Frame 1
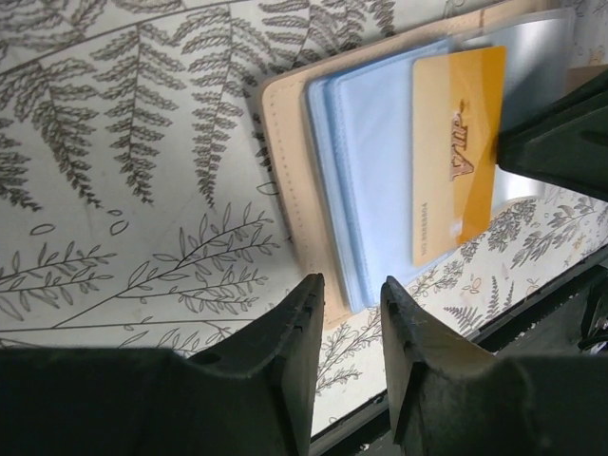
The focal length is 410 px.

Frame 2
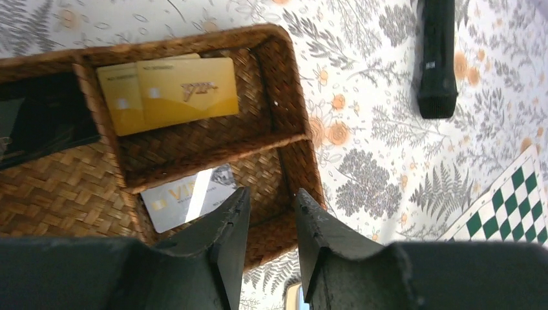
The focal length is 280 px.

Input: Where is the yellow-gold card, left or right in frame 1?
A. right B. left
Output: A. right
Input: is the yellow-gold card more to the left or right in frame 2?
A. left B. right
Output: A. left
